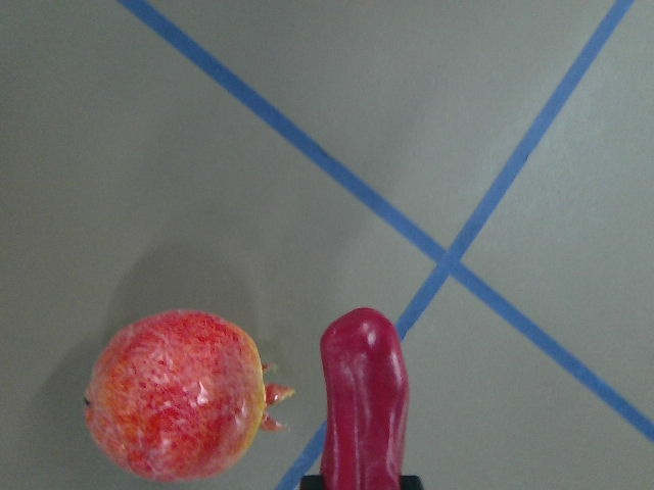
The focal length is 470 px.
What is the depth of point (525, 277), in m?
0.280
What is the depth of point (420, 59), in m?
0.276
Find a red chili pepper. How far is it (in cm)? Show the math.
Location: (364, 405)
Edges: (327, 399), (408, 399)
Size in pixels = 408 - 327 = 81 px
Physical size ≈ 2.5 cm
Distance from the camera = focal length · physical size / size in pixels = 470 · 2.5 / 81 = 14.5 cm
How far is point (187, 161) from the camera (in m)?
0.256
